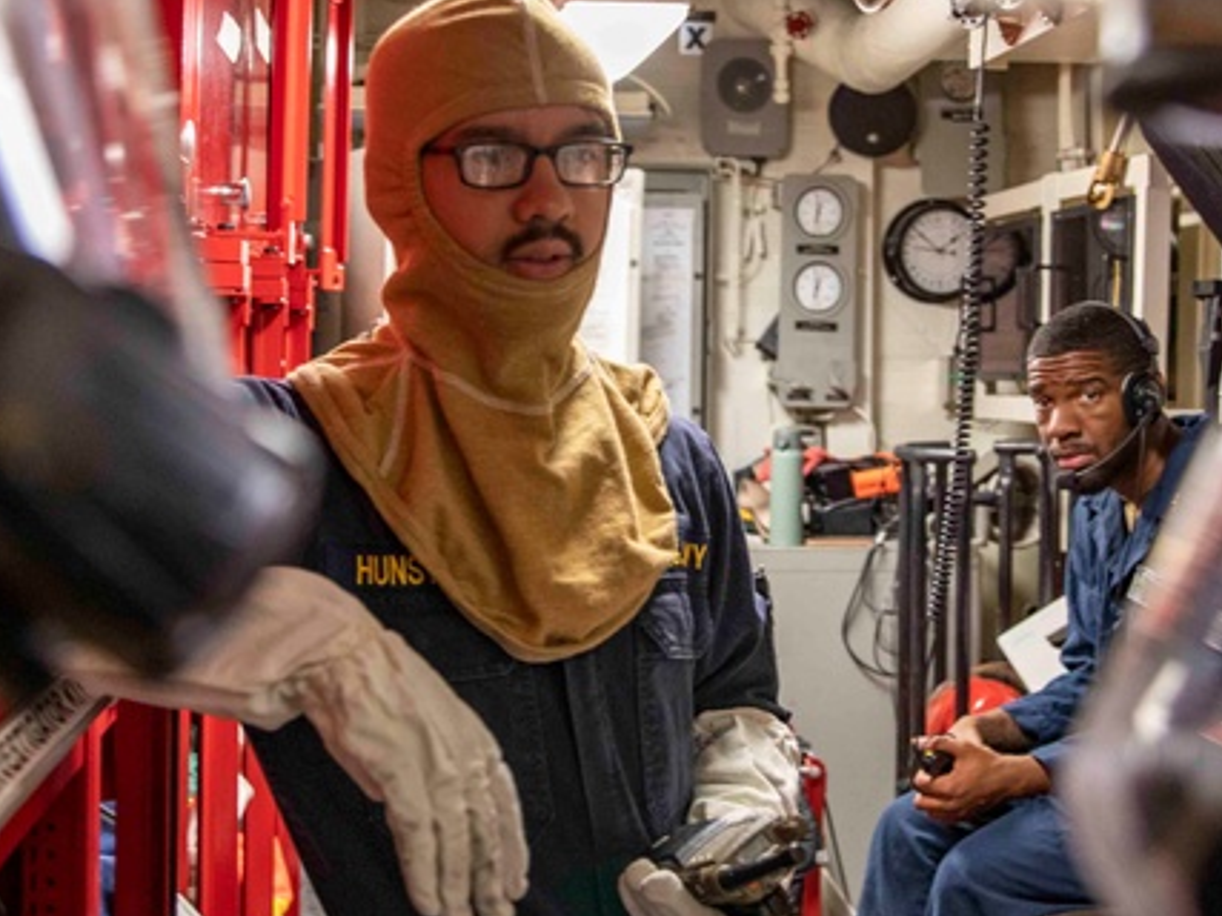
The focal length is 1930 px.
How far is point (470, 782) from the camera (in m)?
1.166
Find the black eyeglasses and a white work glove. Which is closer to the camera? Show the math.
Black eyeglasses: pixel (522, 161), depth ≈ 131.3 cm
White work glove: pixel (362, 734), depth ≈ 114.9 cm
Depths: 114.9 < 131.3
Answer: white work glove
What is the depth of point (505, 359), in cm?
132.7
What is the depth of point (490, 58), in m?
1.321
